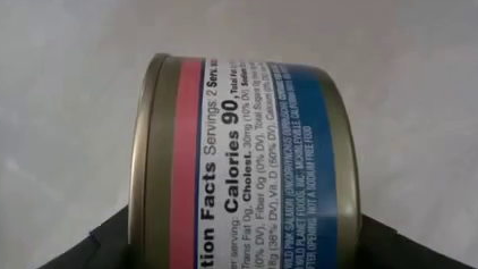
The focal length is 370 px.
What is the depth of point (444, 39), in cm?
16.3
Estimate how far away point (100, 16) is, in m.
0.24
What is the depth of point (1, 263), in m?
0.18
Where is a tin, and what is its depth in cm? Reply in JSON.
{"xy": [245, 224], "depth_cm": 6.9}
